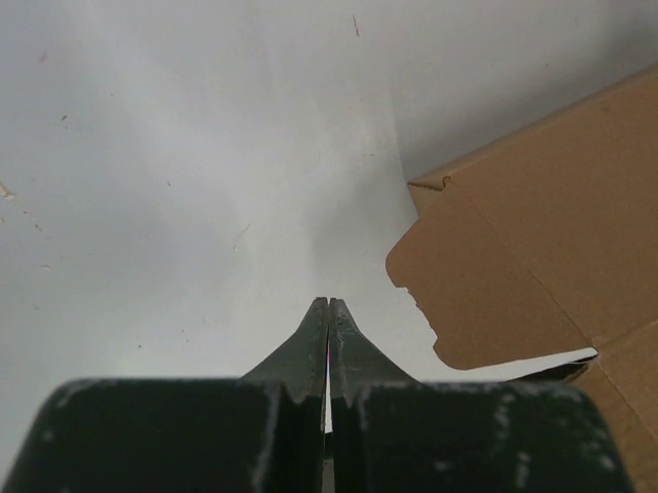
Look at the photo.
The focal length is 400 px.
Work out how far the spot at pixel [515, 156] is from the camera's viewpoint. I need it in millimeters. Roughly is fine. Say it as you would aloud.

one hundred seventy-three millimetres

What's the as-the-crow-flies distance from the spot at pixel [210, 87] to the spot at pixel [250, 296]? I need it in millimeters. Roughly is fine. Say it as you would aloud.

one hundred eleven millimetres

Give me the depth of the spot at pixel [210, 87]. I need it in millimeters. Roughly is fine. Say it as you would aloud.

one hundred ninety-six millimetres

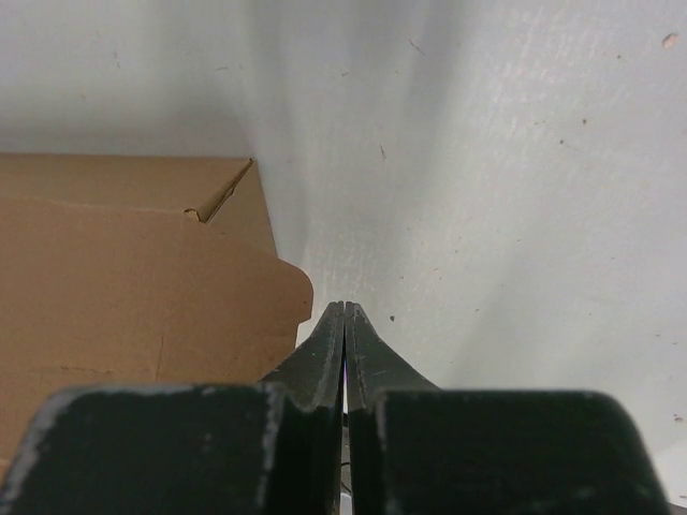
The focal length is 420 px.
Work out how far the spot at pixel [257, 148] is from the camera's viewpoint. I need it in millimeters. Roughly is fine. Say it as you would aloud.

one hundred eighty-five millimetres

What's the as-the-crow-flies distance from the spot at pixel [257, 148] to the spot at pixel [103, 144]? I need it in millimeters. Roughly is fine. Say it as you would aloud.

eighty millimetres

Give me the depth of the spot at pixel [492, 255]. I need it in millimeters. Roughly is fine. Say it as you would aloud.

one hundred ninety-three millimetres

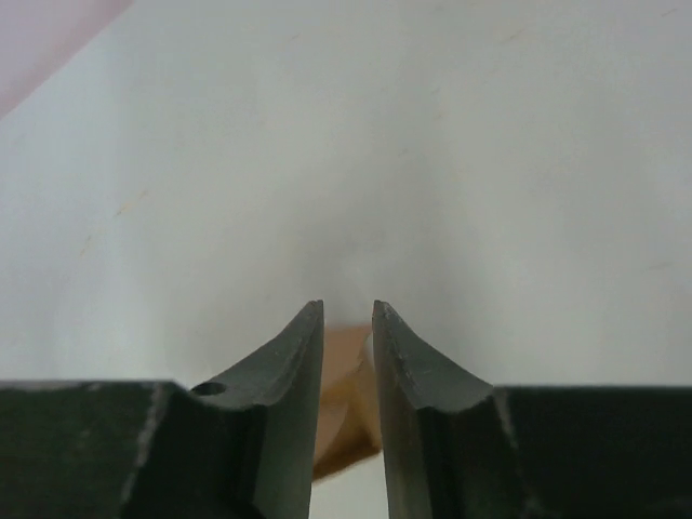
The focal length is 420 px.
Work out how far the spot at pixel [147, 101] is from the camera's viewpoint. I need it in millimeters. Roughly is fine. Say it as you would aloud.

five hundred forty-one millimetres

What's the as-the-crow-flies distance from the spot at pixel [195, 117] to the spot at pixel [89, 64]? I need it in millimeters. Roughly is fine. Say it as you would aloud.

two hundred forty-nine millimetres

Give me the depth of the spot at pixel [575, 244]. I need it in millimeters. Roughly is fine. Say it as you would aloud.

three hundred two millimetres

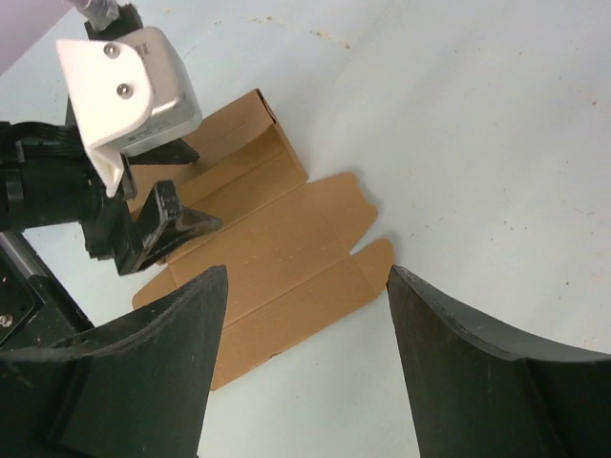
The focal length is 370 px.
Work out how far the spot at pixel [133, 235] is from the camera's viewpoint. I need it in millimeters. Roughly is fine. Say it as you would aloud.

two hundred thirty-eight millimetres

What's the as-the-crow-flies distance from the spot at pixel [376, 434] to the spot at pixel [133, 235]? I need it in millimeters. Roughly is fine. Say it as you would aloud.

two hundred fifty-one millimetres

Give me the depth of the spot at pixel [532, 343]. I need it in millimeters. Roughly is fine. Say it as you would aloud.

seventy-four millimetres

